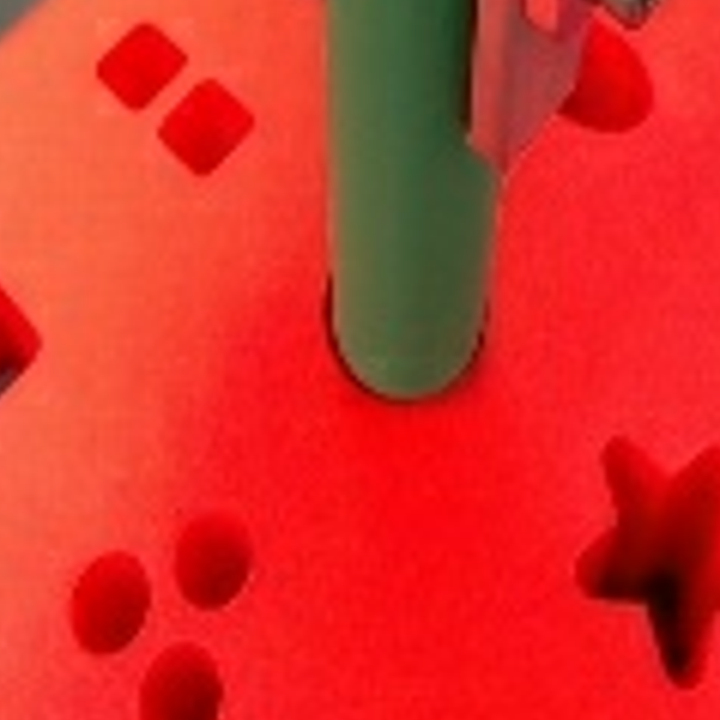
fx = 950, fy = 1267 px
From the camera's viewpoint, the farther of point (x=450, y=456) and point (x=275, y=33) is point (x=275, y=33).
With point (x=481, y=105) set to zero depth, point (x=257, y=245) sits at 8.1 centimetres.
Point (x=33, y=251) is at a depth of 21.3 centimetres.
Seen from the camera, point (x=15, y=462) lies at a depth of 19.3 centimetres.
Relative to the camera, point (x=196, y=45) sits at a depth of 23.6 centimetres.
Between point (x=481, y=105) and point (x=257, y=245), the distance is 9.1 centimetres.
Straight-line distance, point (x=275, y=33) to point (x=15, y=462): 10.1 centimetres.
